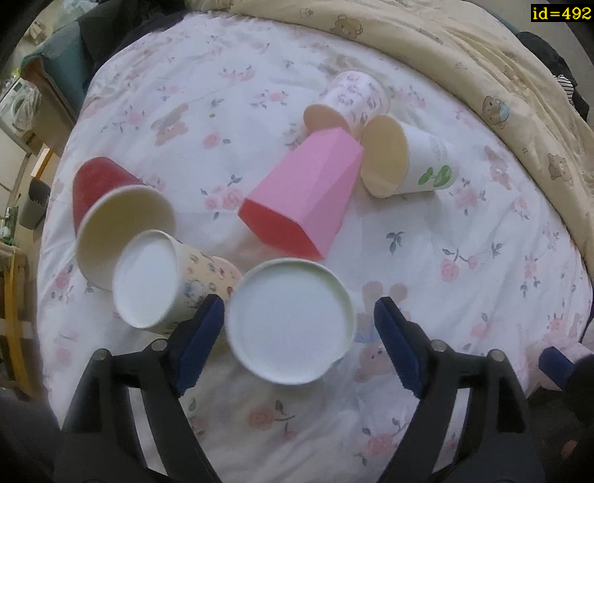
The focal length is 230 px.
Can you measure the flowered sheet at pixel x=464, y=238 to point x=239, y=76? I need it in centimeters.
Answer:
34.3 centimeters.
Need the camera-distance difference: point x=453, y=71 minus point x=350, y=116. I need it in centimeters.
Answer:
4.6 centimeters.
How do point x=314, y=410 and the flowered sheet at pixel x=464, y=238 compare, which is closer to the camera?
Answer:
Point x=314, y=410.
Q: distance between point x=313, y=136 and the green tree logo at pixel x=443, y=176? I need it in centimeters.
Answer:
11.9 centimeters.
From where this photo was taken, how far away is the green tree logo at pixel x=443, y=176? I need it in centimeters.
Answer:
16.7 centimeters.
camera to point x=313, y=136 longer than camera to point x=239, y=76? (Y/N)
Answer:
N.
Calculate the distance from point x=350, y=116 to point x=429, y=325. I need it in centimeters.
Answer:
18.4 centimeters.
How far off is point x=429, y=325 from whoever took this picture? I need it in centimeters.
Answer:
15.4 centimeters.
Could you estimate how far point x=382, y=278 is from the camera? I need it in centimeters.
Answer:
17.2 centimeters.
